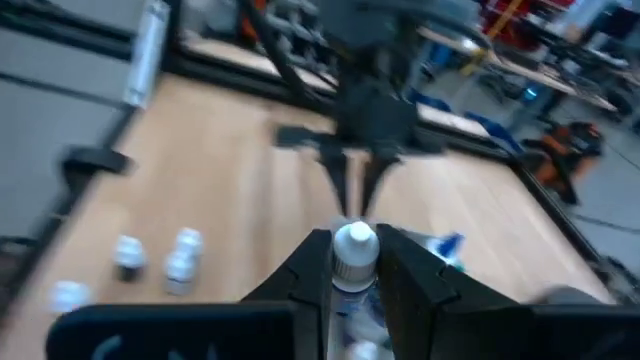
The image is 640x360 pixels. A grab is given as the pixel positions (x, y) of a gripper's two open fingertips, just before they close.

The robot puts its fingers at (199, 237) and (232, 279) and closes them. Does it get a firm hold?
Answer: No

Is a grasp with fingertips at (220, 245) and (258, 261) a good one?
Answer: No

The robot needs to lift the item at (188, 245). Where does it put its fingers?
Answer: [[161, 262], [206, 275]]

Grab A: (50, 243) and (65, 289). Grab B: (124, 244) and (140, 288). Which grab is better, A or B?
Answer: B

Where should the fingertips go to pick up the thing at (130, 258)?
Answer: [[102, 294], [149, 238]]

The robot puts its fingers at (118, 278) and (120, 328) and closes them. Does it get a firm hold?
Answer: No

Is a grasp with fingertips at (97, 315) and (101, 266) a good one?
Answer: No

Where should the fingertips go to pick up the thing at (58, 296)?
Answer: [[43, 322], [100, 302]]

